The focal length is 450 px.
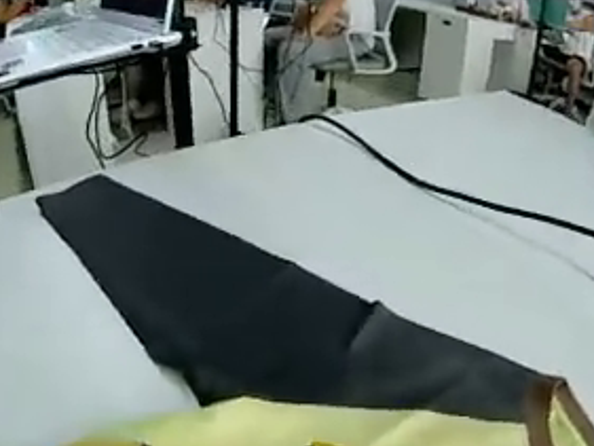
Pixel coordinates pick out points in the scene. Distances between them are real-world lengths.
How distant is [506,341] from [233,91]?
5.671ft

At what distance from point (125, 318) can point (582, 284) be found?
39.0 cm

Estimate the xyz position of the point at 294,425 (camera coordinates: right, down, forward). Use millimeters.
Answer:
(1, 108, 221)

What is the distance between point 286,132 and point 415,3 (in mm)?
3535

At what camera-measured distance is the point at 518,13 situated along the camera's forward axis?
11.457ft

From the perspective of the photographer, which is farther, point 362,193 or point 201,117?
point 201,117

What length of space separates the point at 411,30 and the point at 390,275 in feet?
12.30

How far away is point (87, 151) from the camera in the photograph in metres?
1.96

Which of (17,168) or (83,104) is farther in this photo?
(17,168)

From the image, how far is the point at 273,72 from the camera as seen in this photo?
7.104 feet

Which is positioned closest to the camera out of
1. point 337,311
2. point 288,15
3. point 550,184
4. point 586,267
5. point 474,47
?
point 337,311

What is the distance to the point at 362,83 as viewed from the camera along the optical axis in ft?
12.17

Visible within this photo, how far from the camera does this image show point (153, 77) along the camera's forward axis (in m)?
2.48

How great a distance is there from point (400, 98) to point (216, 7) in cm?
198.4

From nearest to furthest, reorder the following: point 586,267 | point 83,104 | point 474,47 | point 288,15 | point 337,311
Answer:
1. point 337,311
2. point 586,267
3. point 83,104
4. point 288,15
5. point 474,47

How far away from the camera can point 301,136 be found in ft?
1.88

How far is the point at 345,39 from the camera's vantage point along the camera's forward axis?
210.9cm

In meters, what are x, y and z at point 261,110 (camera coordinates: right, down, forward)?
(-0.177, -0.583, 2.267)

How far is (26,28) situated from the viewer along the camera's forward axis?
1.78 m

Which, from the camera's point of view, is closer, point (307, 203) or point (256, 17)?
point (307, 203)

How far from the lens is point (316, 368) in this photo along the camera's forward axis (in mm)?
258

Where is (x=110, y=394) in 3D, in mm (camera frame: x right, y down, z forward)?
(-105, 100, 228)

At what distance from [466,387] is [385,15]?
230.6 cm
